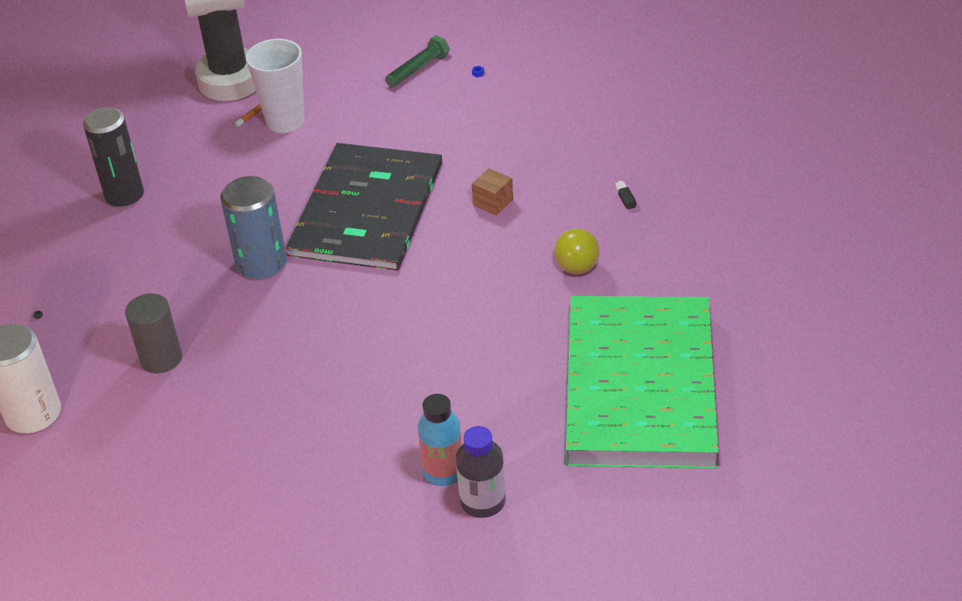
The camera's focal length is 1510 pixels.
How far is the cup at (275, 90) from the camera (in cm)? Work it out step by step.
Physical size ≈ 12.9 cm
Edge pixels: (273, 39), (277, 132)
Size in the image = √((277 − 273)² + (132 − 39)²) = 93 px
Distance from the camera = focal length × physical size / size in the image = 1510 × 12.9 / 93 = 209.5 cm
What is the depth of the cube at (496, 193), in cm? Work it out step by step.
Physical size ≈ 5.8 cm
Edge pixels: (473, 182), (512, 200)
Size in the image = √((512 − 473)² + (200 − 182)²) = 43 px
Distance from the camera = focal length × physical size / size in the image = 1510 × 5.8 / 43 = 203.7 cm
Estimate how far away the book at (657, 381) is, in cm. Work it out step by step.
Physical size ≈ 16.4 cm
Edge pixels: (568, 381), (713, 382)
Size in the image = √((713 − 568)² + (382 − 381)²) = 145 px
Distance from the camera = focal length × physical size / size in the image = 1510 × 16.4 / 145 = 170.8 cm
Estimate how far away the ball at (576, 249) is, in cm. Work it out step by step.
Physical size ≈ 5.6 cm
Edge pixels: (576, 228), (576, 273)
Size in the image = 273 − 228 = 45 px
Distance from the camera = focal length × physical size / size in the image = 1510 × 5.6 / 45 = 187.9 cm
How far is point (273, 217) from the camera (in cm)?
186.6
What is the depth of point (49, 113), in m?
2.193
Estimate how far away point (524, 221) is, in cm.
197.1
